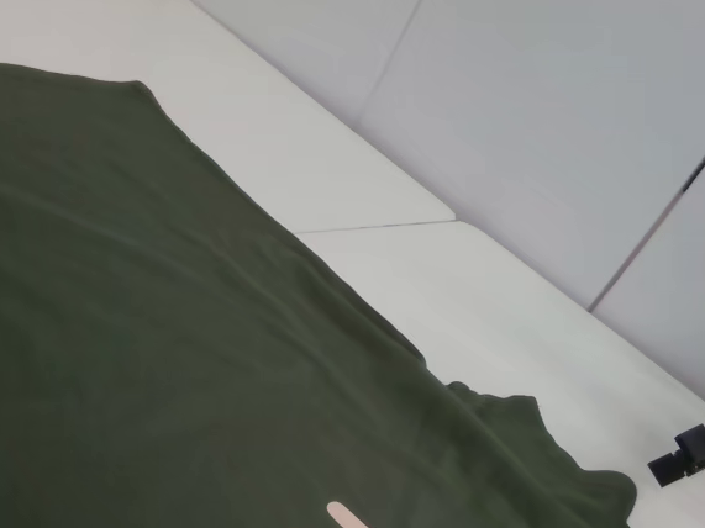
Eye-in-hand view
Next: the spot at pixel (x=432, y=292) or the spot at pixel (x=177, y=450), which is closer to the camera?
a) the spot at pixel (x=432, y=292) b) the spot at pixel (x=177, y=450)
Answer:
b)
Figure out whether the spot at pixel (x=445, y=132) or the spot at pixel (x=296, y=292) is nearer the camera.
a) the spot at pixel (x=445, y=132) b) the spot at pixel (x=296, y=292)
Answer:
b)
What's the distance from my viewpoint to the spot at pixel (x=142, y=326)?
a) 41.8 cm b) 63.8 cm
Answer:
a)
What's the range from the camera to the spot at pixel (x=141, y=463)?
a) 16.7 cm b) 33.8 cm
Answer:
b)
